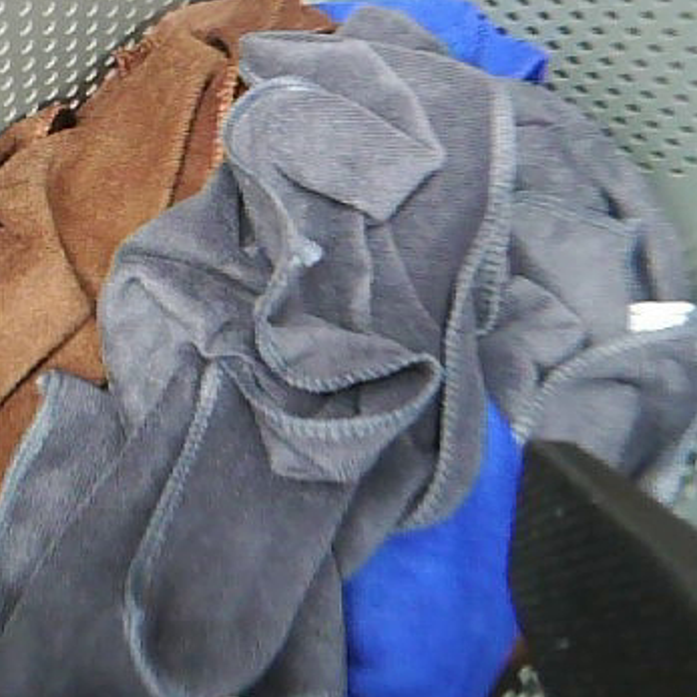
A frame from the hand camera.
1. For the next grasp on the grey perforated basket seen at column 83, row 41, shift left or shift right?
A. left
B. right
A. left
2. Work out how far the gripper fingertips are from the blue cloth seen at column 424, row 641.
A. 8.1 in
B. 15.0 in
A. 8.1 in
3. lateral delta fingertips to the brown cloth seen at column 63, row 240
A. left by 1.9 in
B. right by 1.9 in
A. left by 1.9 in
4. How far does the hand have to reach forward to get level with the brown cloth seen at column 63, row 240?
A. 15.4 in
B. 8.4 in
B. 8.4 in
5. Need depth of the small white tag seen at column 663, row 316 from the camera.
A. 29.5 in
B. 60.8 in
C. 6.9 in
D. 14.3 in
D. 14.3 in
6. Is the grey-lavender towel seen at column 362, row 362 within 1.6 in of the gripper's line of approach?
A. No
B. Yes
A. No
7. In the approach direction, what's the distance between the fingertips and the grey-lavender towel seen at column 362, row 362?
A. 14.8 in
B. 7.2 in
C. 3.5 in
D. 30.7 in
B. 7.2 in
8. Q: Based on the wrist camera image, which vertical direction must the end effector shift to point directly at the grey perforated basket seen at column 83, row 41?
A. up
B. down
A. up
